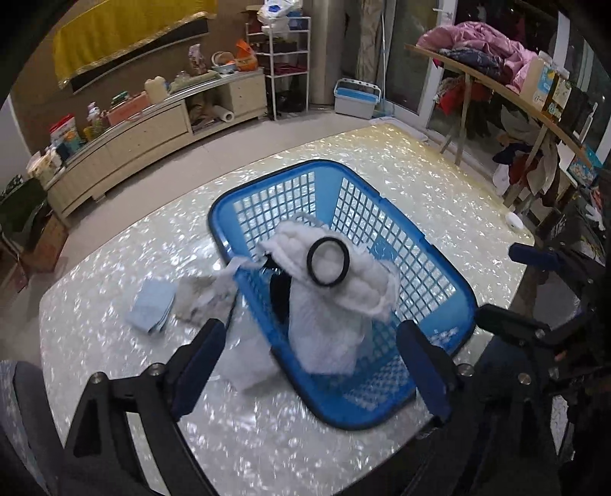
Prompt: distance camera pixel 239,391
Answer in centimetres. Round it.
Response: 25 centimetres

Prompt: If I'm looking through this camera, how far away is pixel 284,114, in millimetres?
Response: 1552 millimetres

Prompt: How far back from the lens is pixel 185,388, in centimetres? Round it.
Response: 7 centimetres

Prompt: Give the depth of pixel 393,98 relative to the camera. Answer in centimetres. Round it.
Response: 165 centimetres

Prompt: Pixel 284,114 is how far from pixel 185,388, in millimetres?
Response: 1870 millimetres

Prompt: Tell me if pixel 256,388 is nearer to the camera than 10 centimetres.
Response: no

